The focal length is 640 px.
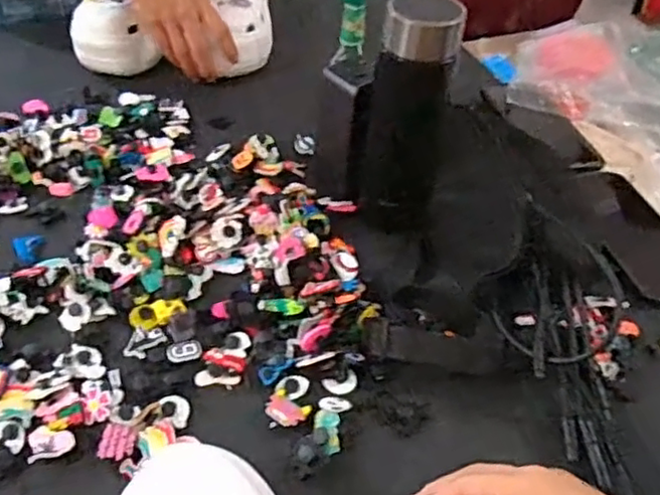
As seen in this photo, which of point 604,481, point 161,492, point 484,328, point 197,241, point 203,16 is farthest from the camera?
point 203,16

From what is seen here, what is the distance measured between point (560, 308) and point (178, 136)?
0.421m

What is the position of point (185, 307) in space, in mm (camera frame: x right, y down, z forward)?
(-118, 49, 517)

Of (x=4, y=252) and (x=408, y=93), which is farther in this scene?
(x=408, y=93)

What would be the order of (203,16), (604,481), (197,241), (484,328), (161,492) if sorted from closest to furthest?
(161,492) → (604,481) → (484,328) → (197,241) → (203,16)

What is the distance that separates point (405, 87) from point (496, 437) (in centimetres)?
31.9

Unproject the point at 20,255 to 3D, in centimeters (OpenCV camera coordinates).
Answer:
(-27.2, 0.7, 54.5)

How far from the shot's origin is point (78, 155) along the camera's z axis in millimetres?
637

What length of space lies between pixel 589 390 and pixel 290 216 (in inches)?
10.87

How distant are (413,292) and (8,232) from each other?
1.204ft

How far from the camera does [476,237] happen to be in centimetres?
54.9

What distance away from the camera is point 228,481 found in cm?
35.2

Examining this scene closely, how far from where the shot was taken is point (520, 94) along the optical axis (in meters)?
0.773

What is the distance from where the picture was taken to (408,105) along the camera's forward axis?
607 mm

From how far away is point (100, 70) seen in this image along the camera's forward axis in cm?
77.0

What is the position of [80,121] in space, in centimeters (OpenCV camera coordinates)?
(-27.6, -14.0, 68.6)

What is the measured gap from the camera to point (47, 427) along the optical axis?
43.4 cm

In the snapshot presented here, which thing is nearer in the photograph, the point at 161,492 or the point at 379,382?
the point at 161,492

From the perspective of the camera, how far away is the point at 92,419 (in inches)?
17.38

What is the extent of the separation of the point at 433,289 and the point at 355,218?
115 millimetres

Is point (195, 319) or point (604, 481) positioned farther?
point (195, 319)

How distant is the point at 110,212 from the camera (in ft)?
1.928

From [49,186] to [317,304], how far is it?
12.03 inches
